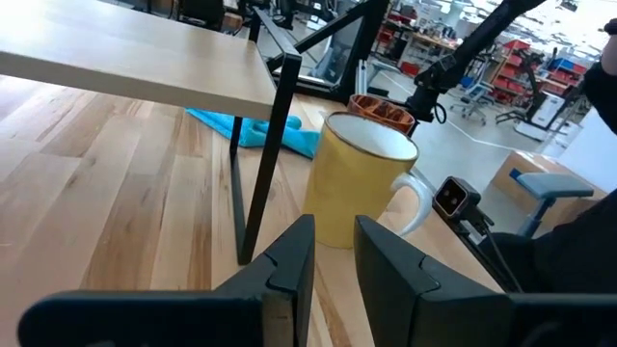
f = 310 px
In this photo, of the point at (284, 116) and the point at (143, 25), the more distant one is the point at (143, 25).
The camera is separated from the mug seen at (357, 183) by 11.0 inches.
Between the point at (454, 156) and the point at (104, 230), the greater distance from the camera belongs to the point at (454, 156).
